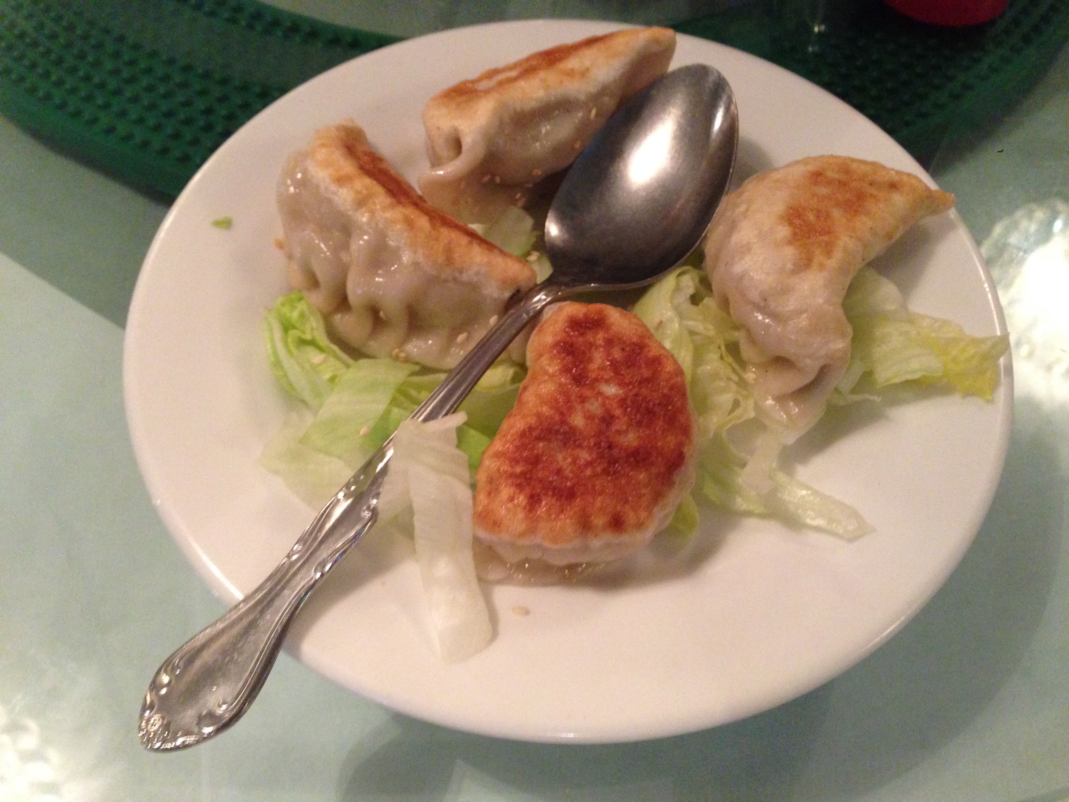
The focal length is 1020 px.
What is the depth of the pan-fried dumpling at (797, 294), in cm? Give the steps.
Opposite edges: (921, 179), (768, 422)
Actual size across the line of sight ≈ 7.1 cm
Size in pixels = √((921 - 768)² + (422 - 179)²) = 287 px
Distance from the camera = focal length · actual size / size in pixels = 1020 · 7.1 / 287 = 25.2 cm
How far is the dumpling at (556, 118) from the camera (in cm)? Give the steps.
Opposite edges: (420, 190), (673, 31)
Actual size across the line of sight ≈ 8.2 cm
Size in pixels = √((673 - 420)² + (190 - 31)²) = 299 px
Distance from the camera = focal length · actual size / size in pixels = 1020 · 8.2 / 299 = 28.0 cm
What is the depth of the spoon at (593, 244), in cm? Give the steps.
Opposite edges: (731, 85), (189, 746)
Actual size across the line of sight ≈ 18.9 cm
Size in pixels = √((731 - 189)² + (746 - 85)²) = 855 px
Distance from the camera = focal length · actual size / size in pixels = 1020 · 18.9 / 855 = 22.5 cm
